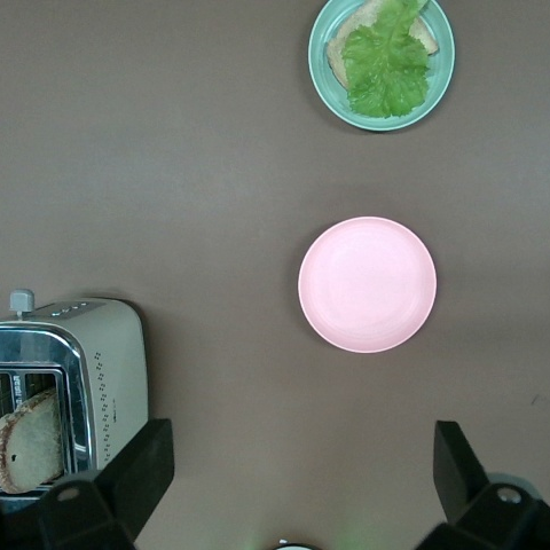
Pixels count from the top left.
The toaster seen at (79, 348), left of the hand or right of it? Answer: left
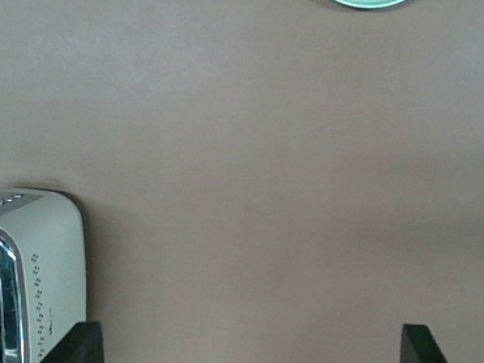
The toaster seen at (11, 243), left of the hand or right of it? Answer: left
